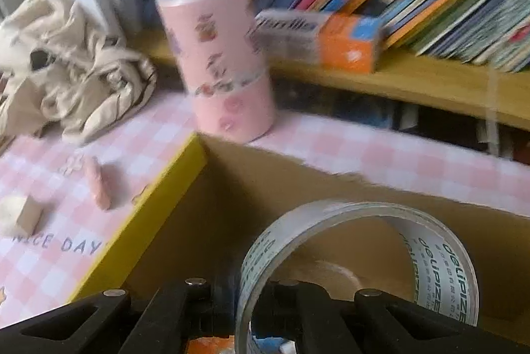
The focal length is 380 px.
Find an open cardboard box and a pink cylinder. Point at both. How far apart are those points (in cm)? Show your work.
Open cardboard box: pixel (518, 260), depth ≈ 15.9 cm
Pink cylinder: pixel (220, 57), depth ≈ 31.8 cm
Offset in the image plane ≈ 22.5 cm
Depth offset = 31.8 - 15.9 = 15.9 cm
Total distance = √(offset in the image plane² + depth offset²) = √(22.5² + 15.9²) = 27.6 cm
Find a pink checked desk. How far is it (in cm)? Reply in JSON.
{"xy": [0, 243], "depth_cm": 38.2}
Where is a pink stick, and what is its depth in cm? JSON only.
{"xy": [98, 183], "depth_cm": 37.1}
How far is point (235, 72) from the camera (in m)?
0.333
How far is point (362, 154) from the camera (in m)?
0.347
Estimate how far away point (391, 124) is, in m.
0.455
